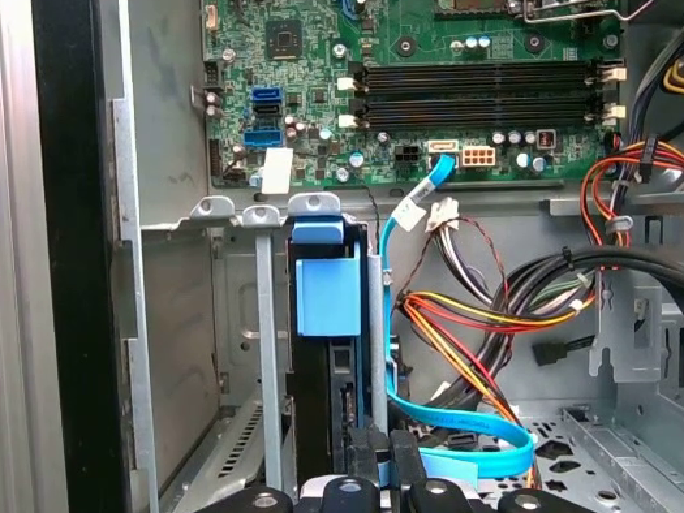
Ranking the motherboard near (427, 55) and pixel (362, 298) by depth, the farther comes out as the motherboard near (427, 55).
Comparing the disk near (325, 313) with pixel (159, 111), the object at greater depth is pixel (159, 111).
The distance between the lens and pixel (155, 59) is 24.2 centimetres.
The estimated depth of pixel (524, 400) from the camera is 32.9 centimetres.
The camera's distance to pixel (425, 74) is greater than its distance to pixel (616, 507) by 7.3 centimetres.
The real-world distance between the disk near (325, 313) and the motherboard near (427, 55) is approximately 19.4 centimetres.
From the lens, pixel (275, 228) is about 17.4 centimetres away.
